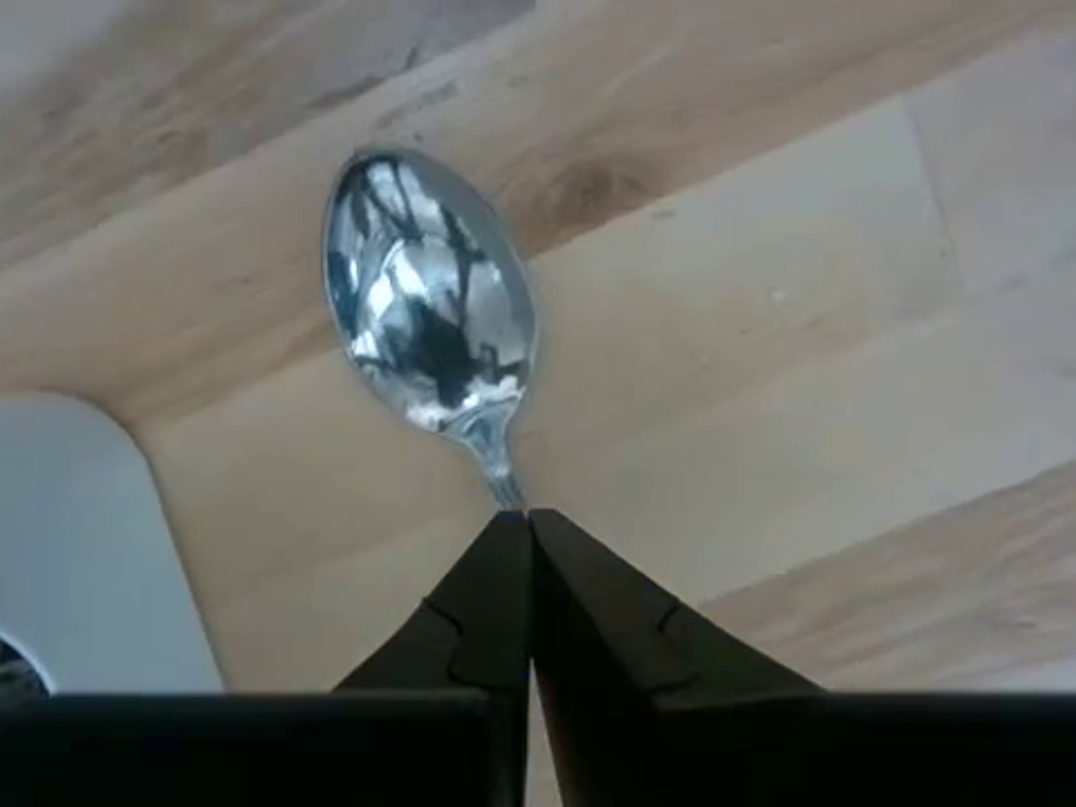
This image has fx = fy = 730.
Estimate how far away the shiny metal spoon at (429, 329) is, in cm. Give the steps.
Physical span ≈ 3.8 cm
Endpoints: (339, 329), (534, 329)
Apparent span = 534 - 339 = 195 px
Distance = focal length × physical span / apparent span = 730 × 3.8 / 195 = 14.2 cm
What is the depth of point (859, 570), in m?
0.164
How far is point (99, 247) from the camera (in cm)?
15.1
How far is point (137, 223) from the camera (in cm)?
15.0
